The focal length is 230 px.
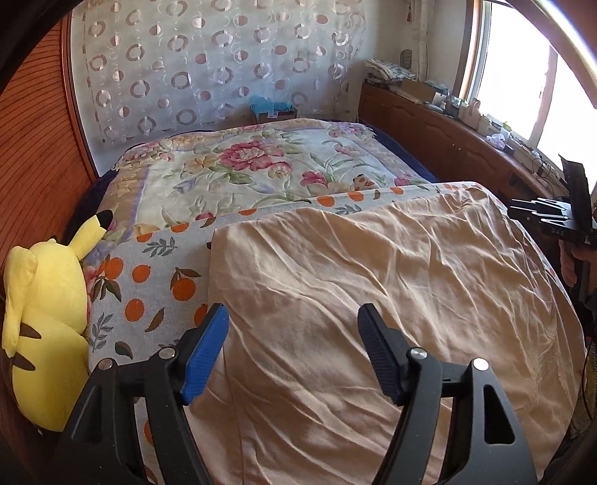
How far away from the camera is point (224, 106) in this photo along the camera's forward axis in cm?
143.8

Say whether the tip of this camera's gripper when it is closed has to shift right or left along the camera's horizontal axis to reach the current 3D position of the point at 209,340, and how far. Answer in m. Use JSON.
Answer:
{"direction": "left", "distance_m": 0.035}

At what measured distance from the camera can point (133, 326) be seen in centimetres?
14.1

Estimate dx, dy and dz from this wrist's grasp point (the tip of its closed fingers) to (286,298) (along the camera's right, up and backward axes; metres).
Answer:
(-0.004, 0.006, -0.008)

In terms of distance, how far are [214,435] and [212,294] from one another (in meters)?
0.097

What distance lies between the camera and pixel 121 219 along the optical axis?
47.2cm

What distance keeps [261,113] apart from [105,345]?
172.2cm

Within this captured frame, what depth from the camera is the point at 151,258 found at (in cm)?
18.3

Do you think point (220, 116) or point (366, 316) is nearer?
point (366, 316)

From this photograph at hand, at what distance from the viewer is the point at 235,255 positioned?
6.55 inches

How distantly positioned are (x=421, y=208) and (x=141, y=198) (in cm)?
69.2

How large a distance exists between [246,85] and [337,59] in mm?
769

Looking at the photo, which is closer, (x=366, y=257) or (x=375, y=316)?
(x=375, y=316)

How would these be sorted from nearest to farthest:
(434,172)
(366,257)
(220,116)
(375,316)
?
(375,316) → (366,257) → (434,172) → (220,116)

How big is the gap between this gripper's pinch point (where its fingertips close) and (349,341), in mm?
40

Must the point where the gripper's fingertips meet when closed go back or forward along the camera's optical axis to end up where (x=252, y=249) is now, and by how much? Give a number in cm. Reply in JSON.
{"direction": "forward", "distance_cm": 4.0}

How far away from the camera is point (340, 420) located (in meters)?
0.106

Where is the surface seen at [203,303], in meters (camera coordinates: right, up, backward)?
(-0.067, -0.039, -0.162)

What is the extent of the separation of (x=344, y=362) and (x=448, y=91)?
2.050 metres

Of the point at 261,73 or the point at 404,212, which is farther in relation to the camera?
the point at 261,73

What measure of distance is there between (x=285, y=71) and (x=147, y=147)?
1216 mm

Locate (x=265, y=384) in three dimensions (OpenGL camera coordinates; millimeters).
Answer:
(-15, -72, -109)

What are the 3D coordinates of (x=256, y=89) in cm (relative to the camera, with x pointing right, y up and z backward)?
(-27.9, 123.0, -142.9)

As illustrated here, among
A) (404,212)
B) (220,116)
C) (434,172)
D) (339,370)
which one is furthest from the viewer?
(220,116)

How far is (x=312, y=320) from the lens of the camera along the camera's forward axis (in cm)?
12.9

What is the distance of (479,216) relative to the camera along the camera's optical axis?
0.788 feet

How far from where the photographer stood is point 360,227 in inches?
7.34
